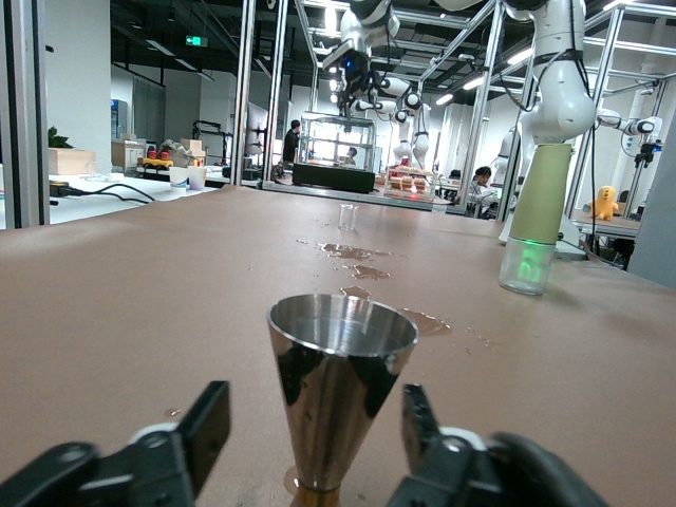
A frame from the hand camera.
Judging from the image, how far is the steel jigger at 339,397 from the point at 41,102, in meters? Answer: 0.648 metres
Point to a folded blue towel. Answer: I can't tell, because I don't see any folded blue towel.
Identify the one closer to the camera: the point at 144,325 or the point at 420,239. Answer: the point at 144,325
